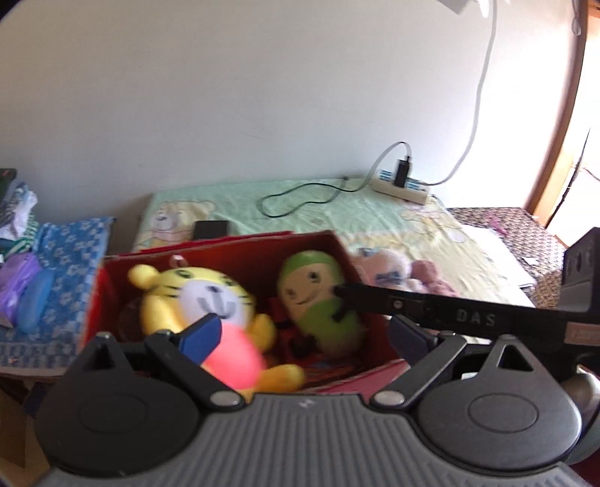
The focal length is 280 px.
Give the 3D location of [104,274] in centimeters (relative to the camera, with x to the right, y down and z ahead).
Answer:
(-23.9, 2.4, 26.4)

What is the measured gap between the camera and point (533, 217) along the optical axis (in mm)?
1179

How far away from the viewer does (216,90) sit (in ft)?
1.740

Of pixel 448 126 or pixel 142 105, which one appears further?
pixel 448 126

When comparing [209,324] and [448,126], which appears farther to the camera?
[448,126]

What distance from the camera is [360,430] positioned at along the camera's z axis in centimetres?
5.1

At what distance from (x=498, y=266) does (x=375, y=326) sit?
0.460 m

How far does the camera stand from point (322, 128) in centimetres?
67.0

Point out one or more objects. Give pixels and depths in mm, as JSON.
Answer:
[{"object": "pink shirt", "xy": [236, 360], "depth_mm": 222}, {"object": "green-hooded doll", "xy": [315, 295], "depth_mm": 291}, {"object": "red cardboard box", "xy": [343, 254], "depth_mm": 319}]

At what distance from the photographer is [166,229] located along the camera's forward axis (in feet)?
1.708

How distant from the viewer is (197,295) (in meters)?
0.252

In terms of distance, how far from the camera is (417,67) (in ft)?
2.004

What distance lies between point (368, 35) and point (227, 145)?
17.56 inches

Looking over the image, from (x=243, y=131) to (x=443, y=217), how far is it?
0.549 metres

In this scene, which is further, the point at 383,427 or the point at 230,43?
the point at 230,43

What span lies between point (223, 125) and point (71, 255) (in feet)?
1.488

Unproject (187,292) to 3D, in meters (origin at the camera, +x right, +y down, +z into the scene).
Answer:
(-0.118, 0.037, 0.250)

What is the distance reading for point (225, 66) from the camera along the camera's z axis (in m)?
0.500
